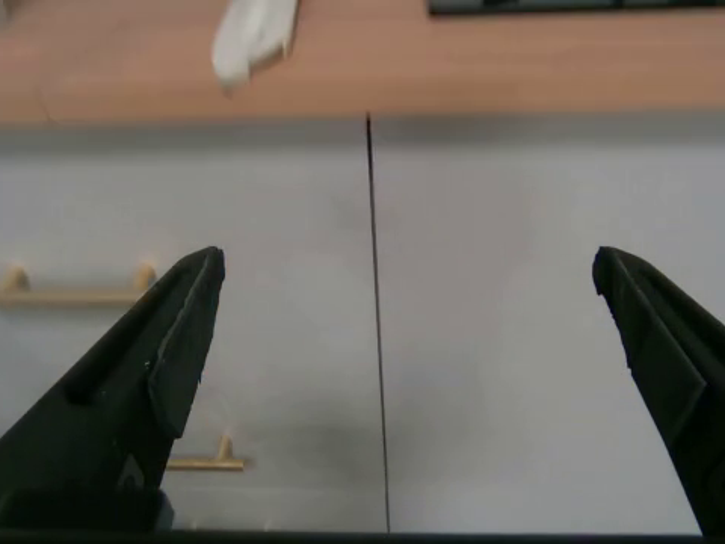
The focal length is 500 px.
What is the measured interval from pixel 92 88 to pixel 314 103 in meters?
0.102

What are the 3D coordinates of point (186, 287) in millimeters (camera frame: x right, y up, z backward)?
(-36, -3, -103)

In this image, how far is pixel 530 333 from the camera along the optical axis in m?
0.383

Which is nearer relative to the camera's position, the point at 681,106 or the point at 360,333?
the point at 681,106

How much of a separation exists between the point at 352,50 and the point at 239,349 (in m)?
0.256

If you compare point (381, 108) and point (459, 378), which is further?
point (459, 378)

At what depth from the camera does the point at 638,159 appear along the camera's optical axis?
26.8 cm

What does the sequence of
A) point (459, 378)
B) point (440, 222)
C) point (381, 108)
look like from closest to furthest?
point (381, 108)
point (440, 222)
point (459, 378)

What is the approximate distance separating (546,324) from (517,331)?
0.073 ft

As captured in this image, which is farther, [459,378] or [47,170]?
[459,378]

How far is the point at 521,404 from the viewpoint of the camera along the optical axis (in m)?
0.463

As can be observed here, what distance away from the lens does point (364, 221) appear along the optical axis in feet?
0.999

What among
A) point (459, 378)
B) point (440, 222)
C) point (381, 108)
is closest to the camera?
point (381, 108)

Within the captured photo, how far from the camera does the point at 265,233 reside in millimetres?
312

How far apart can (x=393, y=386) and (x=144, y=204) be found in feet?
0.850

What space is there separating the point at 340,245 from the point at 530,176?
124 millimetres

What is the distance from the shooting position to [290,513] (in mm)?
676

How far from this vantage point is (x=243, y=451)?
534mm

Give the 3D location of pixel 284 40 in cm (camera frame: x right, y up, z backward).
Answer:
(-3.7, 11.1, -23.5)

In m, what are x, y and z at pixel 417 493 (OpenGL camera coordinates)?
(0.071, -0.283, -0.628)

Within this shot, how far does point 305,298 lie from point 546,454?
357 millimetres

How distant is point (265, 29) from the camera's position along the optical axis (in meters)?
0.238

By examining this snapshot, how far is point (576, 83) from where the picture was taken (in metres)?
0.226
